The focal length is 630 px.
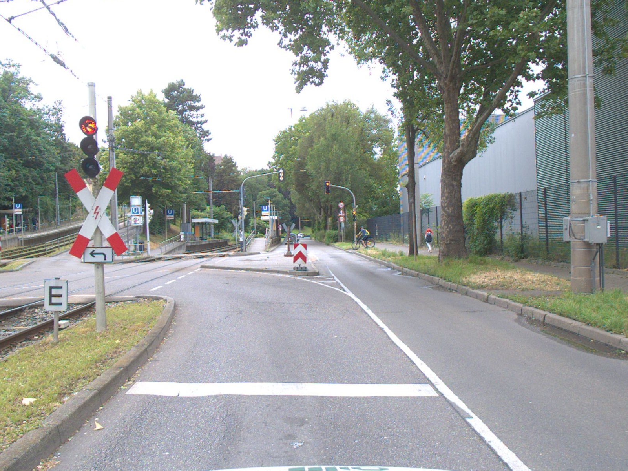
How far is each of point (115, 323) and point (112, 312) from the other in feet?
6.06

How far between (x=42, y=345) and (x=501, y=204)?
22159mm

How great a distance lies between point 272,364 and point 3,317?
801 cm

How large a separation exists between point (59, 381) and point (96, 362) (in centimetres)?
72

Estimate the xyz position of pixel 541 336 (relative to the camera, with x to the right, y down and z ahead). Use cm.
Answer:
(351, 149, 987)

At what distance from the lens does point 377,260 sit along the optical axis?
34554 millimetres

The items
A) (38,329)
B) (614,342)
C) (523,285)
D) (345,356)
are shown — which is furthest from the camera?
(523,285)

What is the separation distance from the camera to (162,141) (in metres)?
59.2

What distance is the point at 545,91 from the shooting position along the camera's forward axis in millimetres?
17378

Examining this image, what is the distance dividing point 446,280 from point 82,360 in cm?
1385

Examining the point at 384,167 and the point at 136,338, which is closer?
the point at 136,338

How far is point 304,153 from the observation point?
257 feet

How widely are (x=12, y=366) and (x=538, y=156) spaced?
2836 centimetres

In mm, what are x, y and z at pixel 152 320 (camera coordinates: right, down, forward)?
(-2588, 1291, 10124)

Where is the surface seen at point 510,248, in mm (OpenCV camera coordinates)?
(8394, 533, 27212)

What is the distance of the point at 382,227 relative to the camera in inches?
2577

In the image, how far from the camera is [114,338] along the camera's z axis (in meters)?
8.47

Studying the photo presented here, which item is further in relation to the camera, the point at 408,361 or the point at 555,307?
the point at 555,307

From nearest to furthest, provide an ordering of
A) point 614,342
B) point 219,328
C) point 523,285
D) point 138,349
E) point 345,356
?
point 138,349
point 345,356
point 614,342
point 219,328
point 523,285

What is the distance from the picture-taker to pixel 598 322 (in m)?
9.86

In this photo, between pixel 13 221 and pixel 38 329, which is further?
pixel 13 221

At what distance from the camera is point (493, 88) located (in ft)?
62.0

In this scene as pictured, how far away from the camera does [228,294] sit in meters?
15.8
